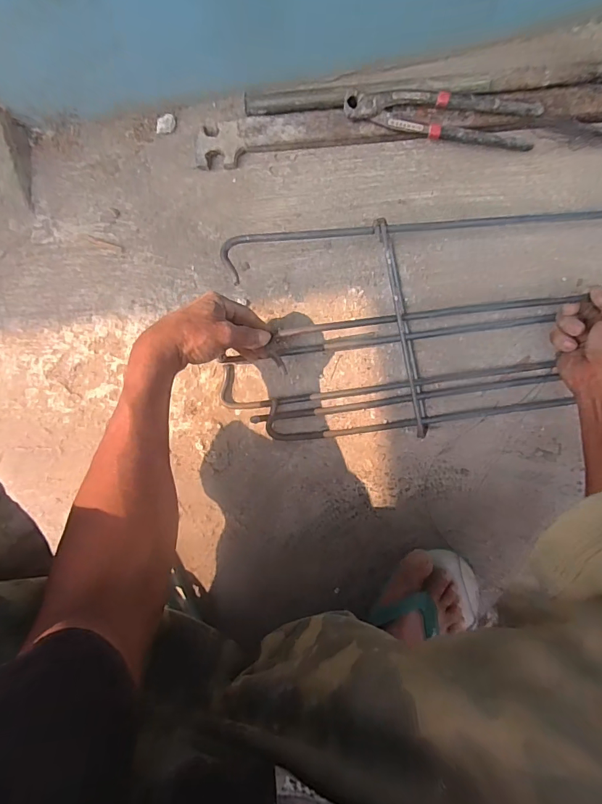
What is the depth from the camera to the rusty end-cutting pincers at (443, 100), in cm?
48.4
